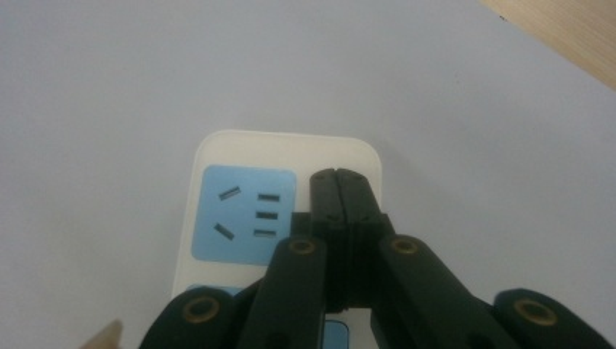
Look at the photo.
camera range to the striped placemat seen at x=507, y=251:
No striped placemat in this image.
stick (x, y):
No stick in view.
sensor-to-power strip seen at x=218, y=156 distance:
12 cm.
